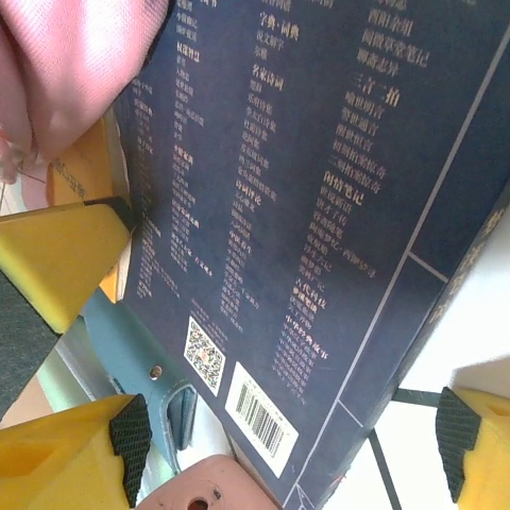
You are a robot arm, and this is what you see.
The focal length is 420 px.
claw tip to the dark blue book at pixel <294, 191> distance	2 inches.
